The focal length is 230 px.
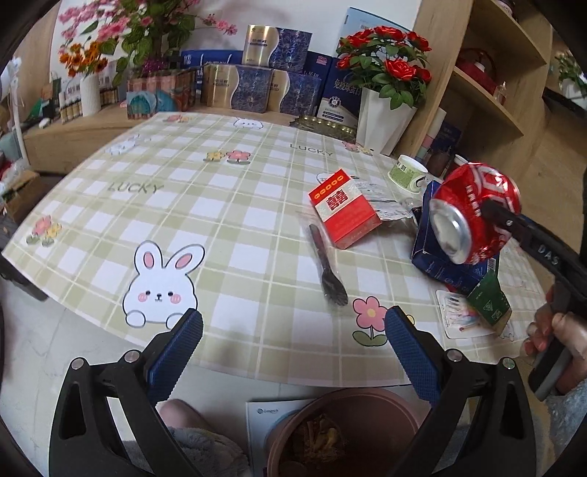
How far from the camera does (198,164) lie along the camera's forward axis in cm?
31.5

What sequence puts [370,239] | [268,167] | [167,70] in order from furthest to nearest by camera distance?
1. [167,70]
2. [268,167]
3. [370,239]

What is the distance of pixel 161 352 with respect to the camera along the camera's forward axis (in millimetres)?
67

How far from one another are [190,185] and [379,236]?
10.37 inches

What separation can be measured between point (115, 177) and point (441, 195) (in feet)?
1.374

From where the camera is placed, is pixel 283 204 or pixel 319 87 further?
pixel 319 87

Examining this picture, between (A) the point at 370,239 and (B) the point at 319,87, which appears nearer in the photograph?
(A) the point at 370,239

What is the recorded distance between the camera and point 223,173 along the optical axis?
311 millimetres

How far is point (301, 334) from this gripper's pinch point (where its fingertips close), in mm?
60

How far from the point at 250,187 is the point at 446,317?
306 mm

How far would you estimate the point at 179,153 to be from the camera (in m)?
0.330

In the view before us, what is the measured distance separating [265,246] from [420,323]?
0.617 ft

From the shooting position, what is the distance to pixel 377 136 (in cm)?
57.7

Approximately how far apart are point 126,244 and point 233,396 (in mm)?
517

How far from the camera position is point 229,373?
5.52 inches

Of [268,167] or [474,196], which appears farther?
[268,167]

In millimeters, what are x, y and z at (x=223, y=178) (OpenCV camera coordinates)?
(-97, -93, 302)

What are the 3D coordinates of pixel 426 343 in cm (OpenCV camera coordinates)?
(5.3, 3.9, 7.2)

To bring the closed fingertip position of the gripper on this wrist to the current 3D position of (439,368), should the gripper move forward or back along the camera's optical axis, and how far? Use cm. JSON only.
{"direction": "back", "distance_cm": 7.3}

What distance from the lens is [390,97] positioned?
42.8 cm

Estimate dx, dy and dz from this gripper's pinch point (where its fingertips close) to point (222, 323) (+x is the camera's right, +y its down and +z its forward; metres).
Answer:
(-0.055, 0.029, 0.035)

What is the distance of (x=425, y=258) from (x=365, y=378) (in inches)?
6.17

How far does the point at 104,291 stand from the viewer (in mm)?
149

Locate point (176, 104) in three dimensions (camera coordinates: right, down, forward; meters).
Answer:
(-0.353, -0.424, 0.527)

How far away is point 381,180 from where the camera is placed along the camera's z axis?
0.419 metres

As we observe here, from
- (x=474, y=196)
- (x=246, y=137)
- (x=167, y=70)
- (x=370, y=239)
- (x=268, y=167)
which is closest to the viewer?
(x=474, y=196)

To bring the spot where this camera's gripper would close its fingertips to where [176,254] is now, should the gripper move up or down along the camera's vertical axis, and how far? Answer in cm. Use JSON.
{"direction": "up", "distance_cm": 2.4}
